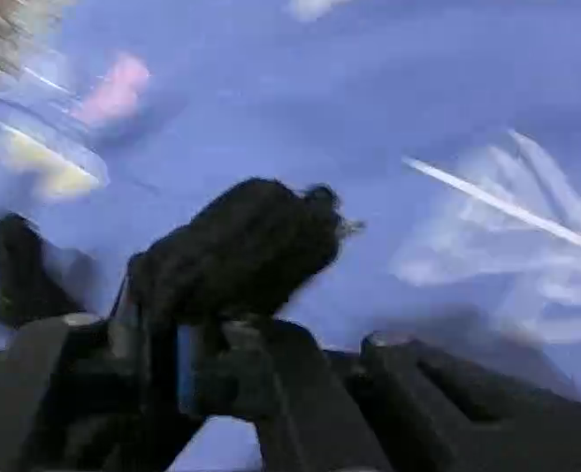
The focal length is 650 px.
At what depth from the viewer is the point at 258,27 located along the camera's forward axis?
1.171 feet

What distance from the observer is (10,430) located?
0.064 metres

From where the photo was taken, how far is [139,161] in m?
0.381

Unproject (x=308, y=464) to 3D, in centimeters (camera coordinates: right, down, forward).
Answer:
(0.3, 2.3, 6.3)

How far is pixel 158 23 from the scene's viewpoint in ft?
1.575

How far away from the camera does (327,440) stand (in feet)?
0.223

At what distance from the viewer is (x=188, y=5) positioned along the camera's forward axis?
45.3cm

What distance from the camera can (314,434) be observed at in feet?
0.226

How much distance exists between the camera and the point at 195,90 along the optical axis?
1.224 ft

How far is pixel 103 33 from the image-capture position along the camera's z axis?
57.8 cm
